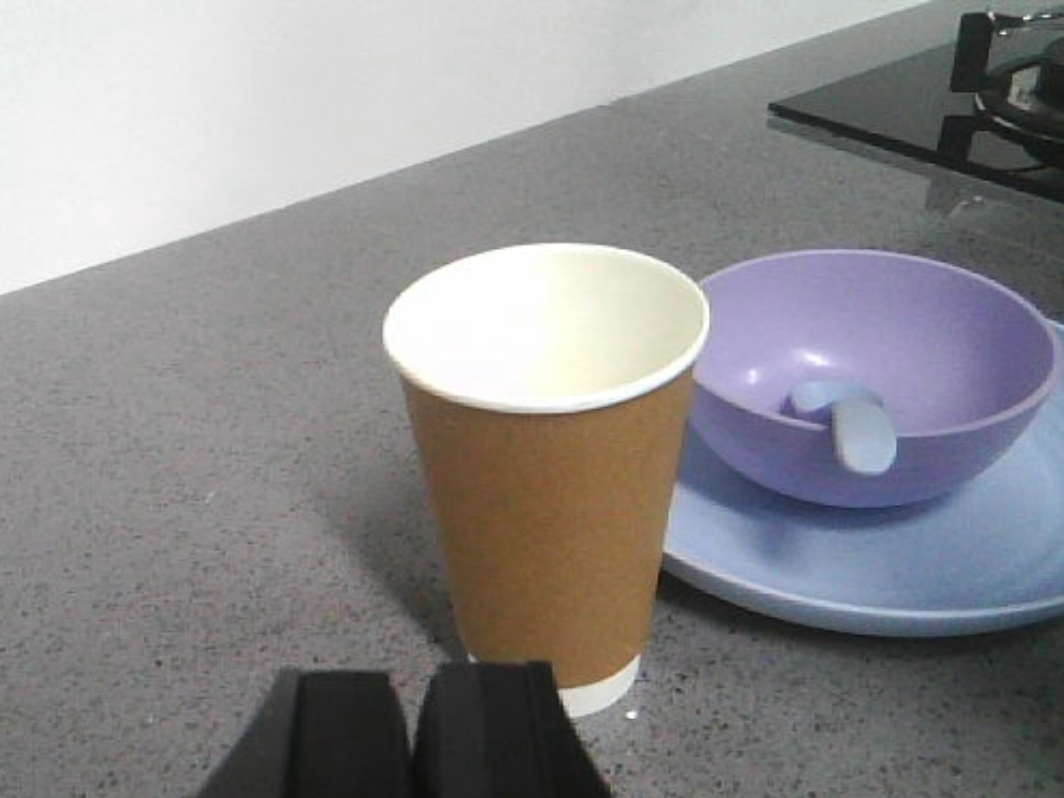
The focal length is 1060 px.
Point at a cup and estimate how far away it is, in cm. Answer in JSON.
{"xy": [551, 474], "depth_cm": 27.4}
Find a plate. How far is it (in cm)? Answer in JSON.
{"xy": [955, 566], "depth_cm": 36.9}
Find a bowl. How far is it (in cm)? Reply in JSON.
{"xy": [871, 371], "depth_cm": 45.1}
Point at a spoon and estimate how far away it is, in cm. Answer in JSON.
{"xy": [850, 420], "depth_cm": 35.6}
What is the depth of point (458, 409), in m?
0.271
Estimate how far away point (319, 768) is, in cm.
9.3
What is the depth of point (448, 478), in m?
0.292
